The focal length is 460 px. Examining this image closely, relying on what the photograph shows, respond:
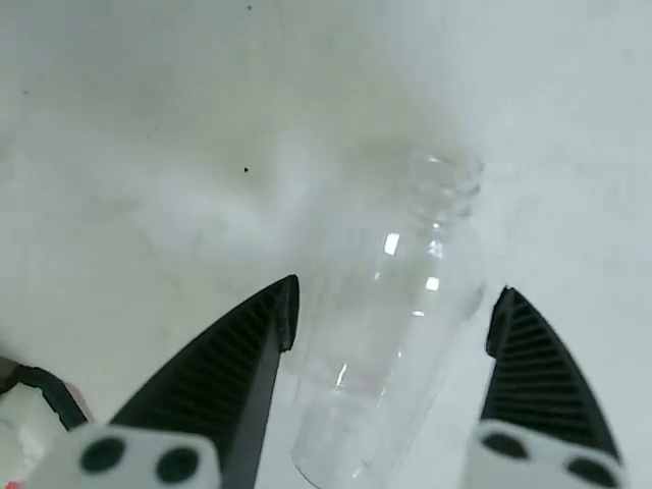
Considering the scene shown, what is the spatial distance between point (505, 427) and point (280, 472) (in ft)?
0.539

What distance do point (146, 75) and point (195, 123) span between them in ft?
0.066

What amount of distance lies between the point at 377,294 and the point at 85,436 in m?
0.112

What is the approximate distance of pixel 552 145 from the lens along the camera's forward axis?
145 mm

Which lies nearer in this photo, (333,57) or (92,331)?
(333,57)

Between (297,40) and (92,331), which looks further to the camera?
(92,331)

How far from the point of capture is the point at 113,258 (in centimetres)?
17.6

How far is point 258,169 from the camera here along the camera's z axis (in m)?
0.156

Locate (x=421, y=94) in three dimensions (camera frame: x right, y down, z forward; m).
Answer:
(0.026, -0.046, 0.141)

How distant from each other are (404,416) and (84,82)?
0.557ft

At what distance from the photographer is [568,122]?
141 millimetres

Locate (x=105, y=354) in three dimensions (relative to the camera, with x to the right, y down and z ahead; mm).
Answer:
(-98, 47, 196)

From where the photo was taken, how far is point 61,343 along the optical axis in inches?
7.71

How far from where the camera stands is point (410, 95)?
0.464 feet

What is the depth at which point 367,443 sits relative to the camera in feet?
0.640

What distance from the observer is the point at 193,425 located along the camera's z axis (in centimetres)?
8.3

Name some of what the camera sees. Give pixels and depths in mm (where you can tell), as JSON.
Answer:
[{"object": "clear uncapped bottle", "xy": [381, 387]}, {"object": "worktop", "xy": [152, 122], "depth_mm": 152}]
